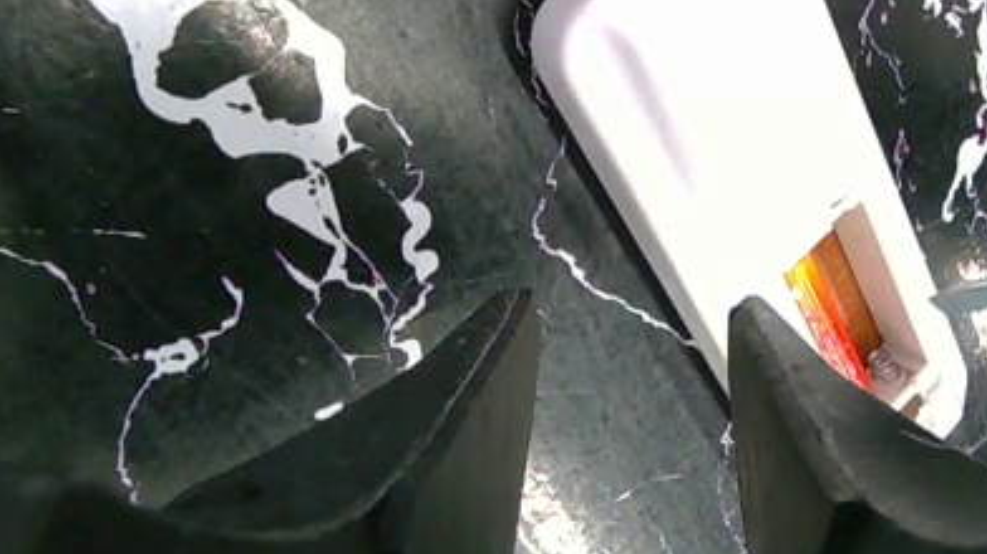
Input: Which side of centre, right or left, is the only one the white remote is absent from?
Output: Left
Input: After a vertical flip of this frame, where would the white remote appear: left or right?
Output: Right
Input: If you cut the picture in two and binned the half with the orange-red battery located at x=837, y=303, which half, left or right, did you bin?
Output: Right
